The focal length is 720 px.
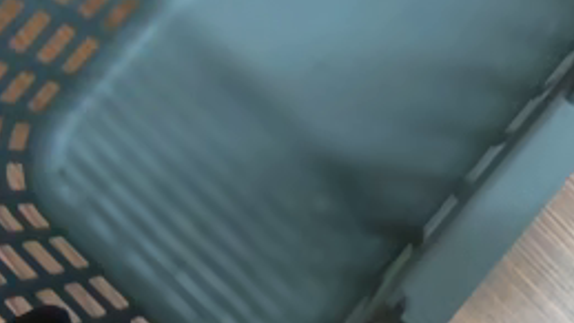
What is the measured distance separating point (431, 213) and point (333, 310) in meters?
0.085

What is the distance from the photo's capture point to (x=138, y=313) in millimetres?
473

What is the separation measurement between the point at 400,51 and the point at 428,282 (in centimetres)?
28.9

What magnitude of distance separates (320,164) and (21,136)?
0.188 m

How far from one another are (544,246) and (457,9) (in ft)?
0.532

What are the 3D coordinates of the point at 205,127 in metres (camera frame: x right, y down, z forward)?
(-0.050, -0.023, 0.488)

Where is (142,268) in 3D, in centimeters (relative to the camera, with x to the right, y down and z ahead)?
(-8.7, 6.6, 49.0)

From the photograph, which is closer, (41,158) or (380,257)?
(380,257)

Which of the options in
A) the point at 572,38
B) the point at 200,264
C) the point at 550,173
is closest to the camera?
the point at 550,173

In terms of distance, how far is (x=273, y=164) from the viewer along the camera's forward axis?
0.475 m

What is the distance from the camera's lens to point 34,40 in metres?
0.452

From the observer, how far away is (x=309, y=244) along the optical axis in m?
0.465

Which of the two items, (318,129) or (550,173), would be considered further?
(318,129)

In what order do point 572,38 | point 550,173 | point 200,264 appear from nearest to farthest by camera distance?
1. point 550,173
2. point 572,38
3. point 200,264

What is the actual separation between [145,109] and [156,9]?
2.59 inches

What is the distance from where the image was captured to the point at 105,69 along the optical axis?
50.5 centimetres

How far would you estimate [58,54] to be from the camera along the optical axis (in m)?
0.472

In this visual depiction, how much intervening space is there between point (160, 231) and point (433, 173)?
0.581ft

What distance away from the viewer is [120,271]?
49.2 cm

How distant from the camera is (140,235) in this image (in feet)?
1.617

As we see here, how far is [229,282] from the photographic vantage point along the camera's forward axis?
0.475 metres

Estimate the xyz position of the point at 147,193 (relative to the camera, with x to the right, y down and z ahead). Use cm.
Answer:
(-8.6, 1.9, 49.4)

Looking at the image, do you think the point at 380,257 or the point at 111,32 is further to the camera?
the point at 111,32
